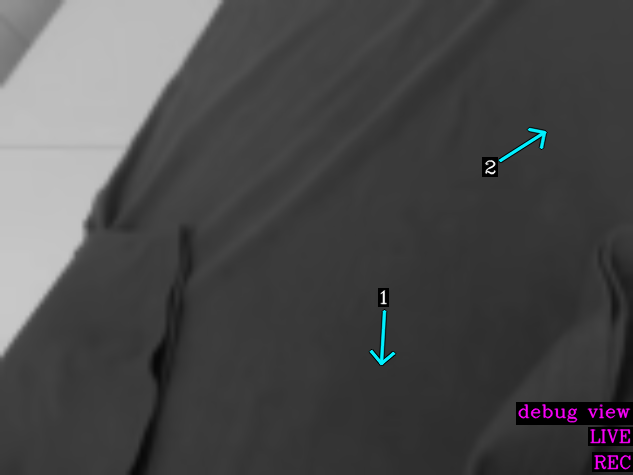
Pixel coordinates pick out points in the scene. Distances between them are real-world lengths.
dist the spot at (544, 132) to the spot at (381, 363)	16.1 cm.
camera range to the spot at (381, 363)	30.3 cm.
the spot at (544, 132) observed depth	34.1 cm.
